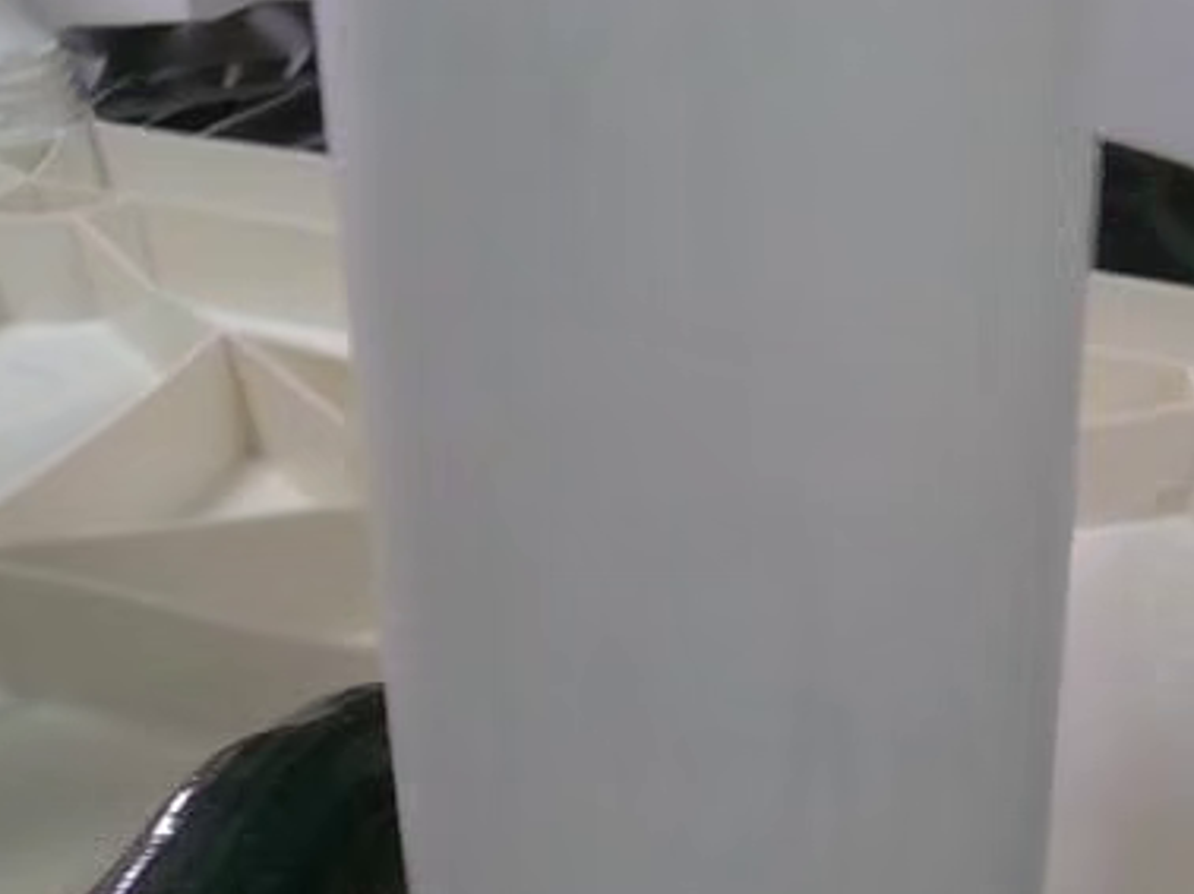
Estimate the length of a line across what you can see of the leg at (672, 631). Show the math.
Real size ≈ 3.6 cm
Edges: (386, 631), (1062, 631)
Apparent size = 1062 - 386 = 676 px
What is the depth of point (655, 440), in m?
0.058
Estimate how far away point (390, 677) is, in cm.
6.9
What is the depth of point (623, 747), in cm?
6.1
